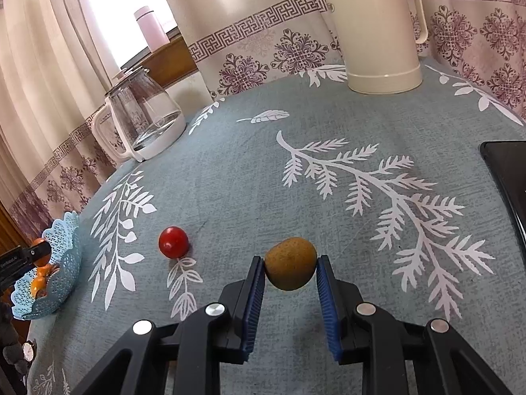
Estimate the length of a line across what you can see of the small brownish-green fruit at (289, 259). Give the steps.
Real size ≈ 2.4 cm
Opposite edges: (281, 242), (303, 286)
Size in pixels = √((303 − 281)² + (286 − 242)²) = 49 px
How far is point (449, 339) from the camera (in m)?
0.054
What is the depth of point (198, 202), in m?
0.263
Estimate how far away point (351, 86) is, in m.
0.353
